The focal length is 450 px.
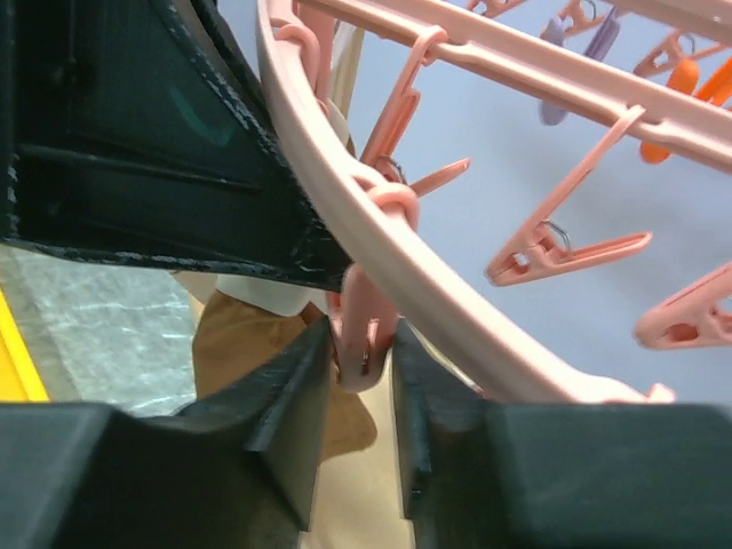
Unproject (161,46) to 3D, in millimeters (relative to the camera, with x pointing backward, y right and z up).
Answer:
(-97, -46, 49)

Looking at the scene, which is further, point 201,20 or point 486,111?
point 486,111

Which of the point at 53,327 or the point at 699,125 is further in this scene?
the point at 53,327

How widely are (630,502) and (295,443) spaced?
0.071 metres

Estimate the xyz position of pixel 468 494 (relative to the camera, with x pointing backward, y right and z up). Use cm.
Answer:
(-3.9, 0.8, -2.0)

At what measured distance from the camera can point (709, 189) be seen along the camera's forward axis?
392 millimetres

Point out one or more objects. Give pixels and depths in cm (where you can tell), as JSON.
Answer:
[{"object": "ring", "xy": [458, 309]}, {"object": "dangling pink peg", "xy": [366, 315], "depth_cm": 11.8}]

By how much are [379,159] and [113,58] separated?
83 mm

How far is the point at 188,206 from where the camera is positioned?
0.367 feet

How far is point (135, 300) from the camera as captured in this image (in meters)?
0.520

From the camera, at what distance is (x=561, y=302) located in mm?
527

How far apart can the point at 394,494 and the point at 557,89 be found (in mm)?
404

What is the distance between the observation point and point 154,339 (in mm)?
491

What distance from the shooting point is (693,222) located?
406 mm

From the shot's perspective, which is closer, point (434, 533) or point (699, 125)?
point (434, 533)

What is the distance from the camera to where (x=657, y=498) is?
0.030m

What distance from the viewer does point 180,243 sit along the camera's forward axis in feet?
0.378
